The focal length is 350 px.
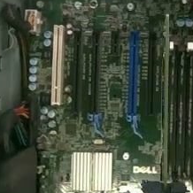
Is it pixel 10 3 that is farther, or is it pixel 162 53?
pixel 162 53

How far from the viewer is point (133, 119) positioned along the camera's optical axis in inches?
14.68

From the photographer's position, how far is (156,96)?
1.247 feet

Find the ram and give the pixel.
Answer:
(165, 104)

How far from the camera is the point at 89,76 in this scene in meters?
0.39

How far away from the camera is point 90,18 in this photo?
1.266 ft

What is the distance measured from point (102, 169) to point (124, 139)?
0.04 m

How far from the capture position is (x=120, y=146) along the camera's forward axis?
39.0 cm

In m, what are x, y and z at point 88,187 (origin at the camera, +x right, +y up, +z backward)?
(-0.007, -0.097, -0.389)

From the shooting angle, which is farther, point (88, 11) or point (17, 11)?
point (88, 11)

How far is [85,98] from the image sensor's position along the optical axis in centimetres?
39.1

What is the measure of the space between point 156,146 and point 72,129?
9.4cm

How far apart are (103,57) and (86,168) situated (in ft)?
0.40

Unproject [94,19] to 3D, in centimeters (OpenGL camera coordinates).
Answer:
(-0.2, 8.6, -38.6)

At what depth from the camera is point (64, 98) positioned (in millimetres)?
393

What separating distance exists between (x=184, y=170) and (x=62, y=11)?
0.22 m

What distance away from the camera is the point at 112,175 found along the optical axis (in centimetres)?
39.1
